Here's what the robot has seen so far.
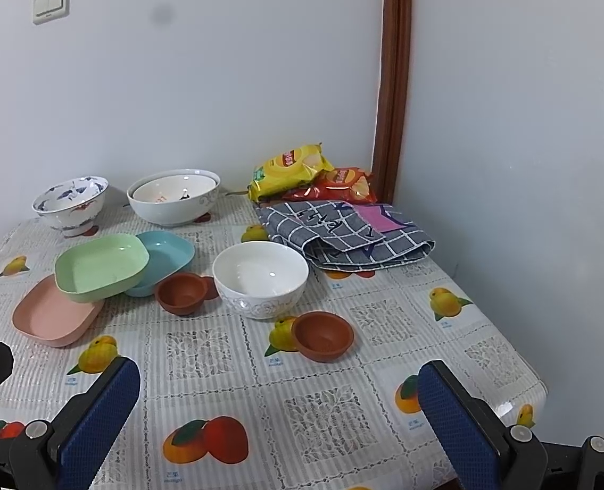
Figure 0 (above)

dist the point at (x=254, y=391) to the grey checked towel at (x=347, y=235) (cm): 32
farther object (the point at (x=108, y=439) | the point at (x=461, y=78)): point at (x=461, y=78)
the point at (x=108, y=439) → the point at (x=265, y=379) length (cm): 27
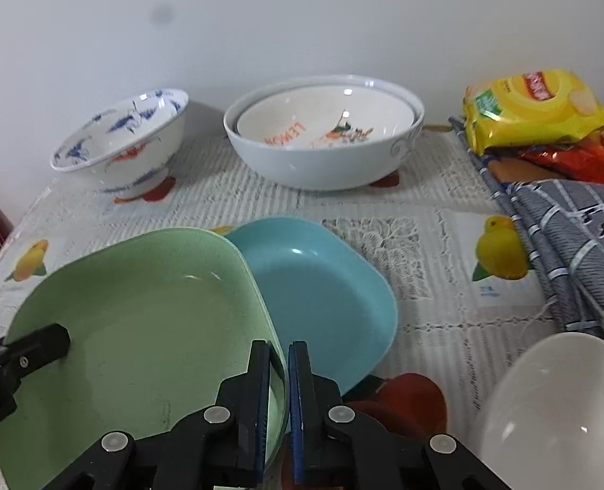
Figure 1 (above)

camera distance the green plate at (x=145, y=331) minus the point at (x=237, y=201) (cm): -16
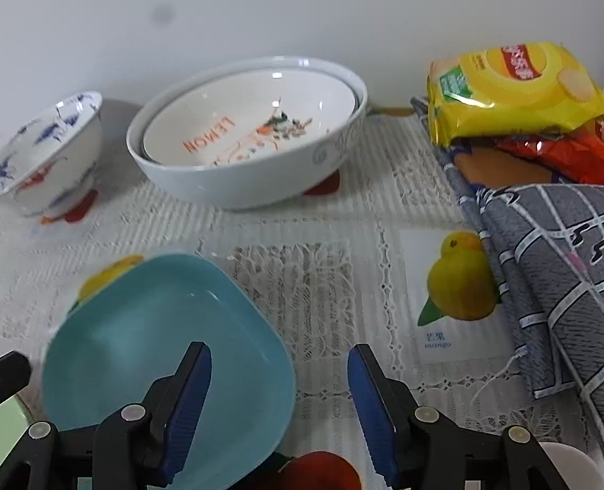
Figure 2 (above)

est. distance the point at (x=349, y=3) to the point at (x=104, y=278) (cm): 34
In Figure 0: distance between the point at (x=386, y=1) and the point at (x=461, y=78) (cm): 30
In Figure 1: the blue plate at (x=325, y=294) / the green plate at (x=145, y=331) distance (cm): 12
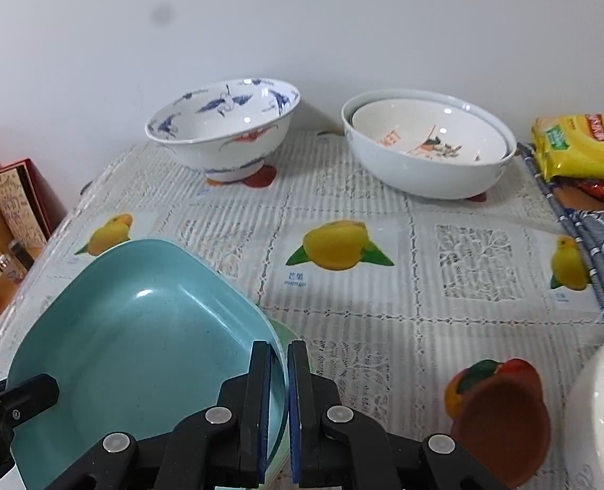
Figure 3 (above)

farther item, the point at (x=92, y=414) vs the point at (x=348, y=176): point at (x=348, y=176)
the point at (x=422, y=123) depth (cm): 38
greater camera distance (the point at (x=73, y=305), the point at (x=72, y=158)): point at (x=72, y=158)
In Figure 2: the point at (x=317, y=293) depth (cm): 20
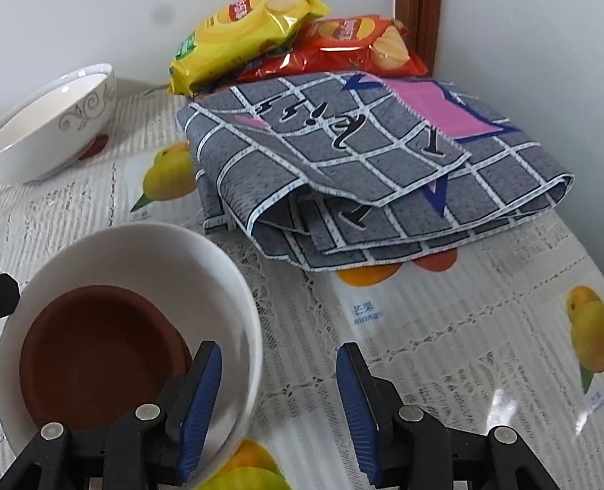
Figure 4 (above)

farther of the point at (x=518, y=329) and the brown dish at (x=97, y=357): point at (x=518, y=329)
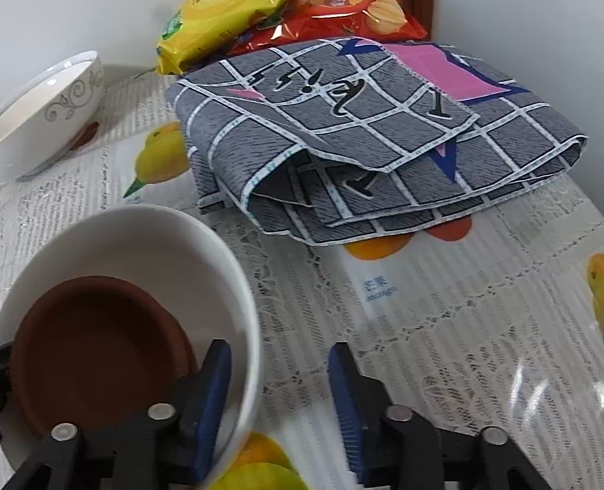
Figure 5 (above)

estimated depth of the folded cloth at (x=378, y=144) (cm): 18
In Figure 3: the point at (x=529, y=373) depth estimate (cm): 18
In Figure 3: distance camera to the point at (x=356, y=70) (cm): 39
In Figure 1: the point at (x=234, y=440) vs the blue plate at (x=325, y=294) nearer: point at (x=234, y=440)
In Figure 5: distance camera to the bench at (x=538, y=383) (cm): 12
